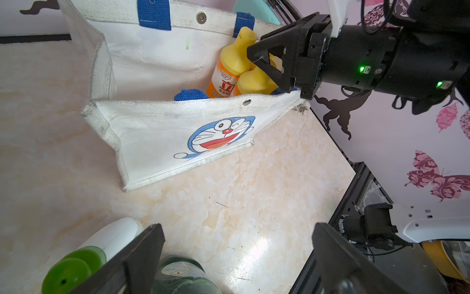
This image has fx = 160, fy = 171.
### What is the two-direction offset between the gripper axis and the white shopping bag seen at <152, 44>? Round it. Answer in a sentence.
The gripper should go 5 in to the left and 4 in up.

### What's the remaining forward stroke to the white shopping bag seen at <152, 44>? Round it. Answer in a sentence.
The forward offset of the white shopping bag seen at <152, 44> from the gripper's fingertips along the gripper's axis is 8 in.

